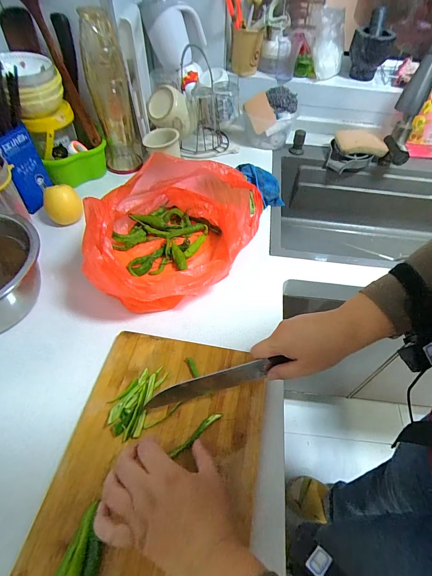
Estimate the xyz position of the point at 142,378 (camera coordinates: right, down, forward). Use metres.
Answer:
(-0.099, 0.124, 0.417)

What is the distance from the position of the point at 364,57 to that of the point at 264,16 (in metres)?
0.290

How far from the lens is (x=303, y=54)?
813 millimetres

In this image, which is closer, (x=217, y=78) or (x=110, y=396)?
(x=110, y=396)

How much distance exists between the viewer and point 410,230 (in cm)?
92.5

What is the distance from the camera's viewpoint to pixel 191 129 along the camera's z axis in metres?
0.743

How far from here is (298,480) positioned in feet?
3.228

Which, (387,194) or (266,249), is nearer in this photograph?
(266,249)

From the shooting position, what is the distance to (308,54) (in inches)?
32.29

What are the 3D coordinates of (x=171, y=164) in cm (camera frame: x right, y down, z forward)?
(-7.6, -21.3, 53.5)

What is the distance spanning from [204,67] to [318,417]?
1.199 meters

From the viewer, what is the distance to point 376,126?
2.893 feet

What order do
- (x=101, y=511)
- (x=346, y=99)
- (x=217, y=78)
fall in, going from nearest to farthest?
(x=101, y=511) < (x=217, y=78) < (x=346, y=99)

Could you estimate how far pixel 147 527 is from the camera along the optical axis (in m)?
0.278

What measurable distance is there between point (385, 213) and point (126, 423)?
909 mm

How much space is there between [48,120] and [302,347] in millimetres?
623

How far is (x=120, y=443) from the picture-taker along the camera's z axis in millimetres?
371

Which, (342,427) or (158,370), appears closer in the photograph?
(158,370)

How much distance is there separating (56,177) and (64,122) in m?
0.106

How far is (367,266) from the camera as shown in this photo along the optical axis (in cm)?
57.9

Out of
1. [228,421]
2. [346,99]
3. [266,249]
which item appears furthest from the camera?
[346,99]

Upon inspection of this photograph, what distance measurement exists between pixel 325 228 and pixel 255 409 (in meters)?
0.715

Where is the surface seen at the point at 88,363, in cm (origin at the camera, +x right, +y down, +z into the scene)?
(-18.5, 11.1, 44.9)
